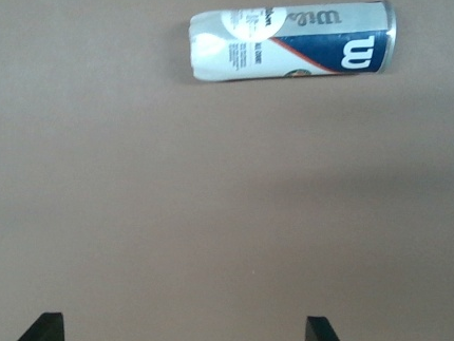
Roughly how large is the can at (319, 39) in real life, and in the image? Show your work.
Real size: about 21.2 cm
Edges: (191, 46), (395, 35)
Apparent size = sqrt((395 - 191)^2 + (46 - 35)^2) = 204 px
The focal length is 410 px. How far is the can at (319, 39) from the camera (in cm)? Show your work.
Depth = focal length * real size / apparent size = 410 * 21.2 / 204 = 42.6 cm
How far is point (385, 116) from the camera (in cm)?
51.0
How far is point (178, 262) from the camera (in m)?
0.57
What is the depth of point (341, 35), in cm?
42.0
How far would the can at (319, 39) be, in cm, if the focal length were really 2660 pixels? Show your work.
Depth = focal length * real size / apparent size = 2660 * 21.2 / 204 = 276.4 cm
